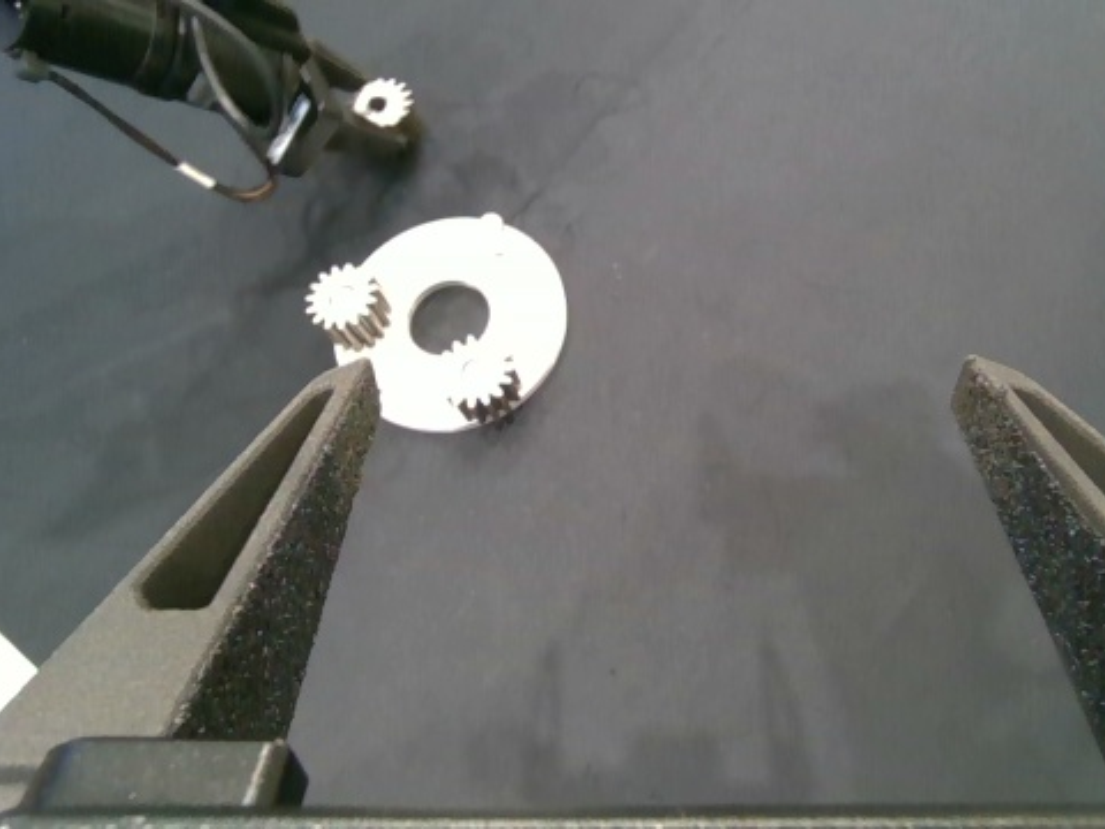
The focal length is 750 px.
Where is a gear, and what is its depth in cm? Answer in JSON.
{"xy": [348, 309], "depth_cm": 42.2}
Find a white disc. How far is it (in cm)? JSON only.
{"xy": [466, 252], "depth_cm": 44.9}
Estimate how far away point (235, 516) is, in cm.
9.1
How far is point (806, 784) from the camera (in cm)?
34.0
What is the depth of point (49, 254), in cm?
49.7
